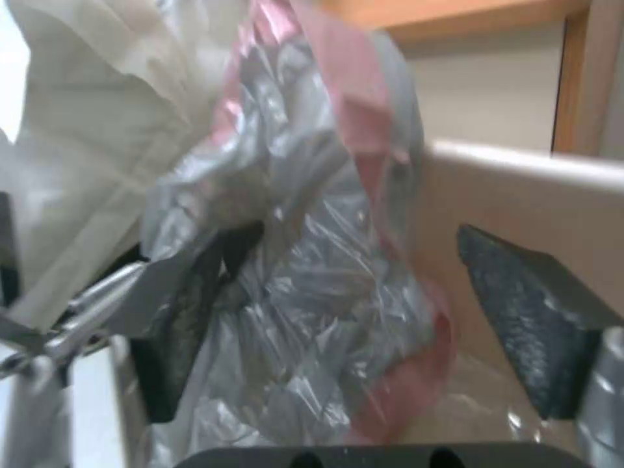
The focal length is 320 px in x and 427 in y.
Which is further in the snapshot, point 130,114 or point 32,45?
point 130,114

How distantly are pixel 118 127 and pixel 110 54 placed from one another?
0.167 ft

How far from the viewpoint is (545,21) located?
234 mm

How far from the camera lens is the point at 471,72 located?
0.952ft

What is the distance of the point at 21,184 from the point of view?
0.253 m

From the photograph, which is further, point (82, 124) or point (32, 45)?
point (82, 124)

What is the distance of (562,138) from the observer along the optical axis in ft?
0.874

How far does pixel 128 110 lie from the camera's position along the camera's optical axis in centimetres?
28.5

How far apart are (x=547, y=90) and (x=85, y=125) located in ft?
1.277

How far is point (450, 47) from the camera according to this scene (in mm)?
292

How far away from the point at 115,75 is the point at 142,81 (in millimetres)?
22

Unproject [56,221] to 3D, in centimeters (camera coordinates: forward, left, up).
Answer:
(26.9, 22.1, 0.8)

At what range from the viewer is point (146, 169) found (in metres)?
0.314

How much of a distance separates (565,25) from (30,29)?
1.220 ft

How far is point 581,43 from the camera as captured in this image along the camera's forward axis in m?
0.230

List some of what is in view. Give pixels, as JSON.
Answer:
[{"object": "bag", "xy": [312, 279]}]

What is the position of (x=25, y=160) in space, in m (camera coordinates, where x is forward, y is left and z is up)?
(0.253, 0.234, 0.045)
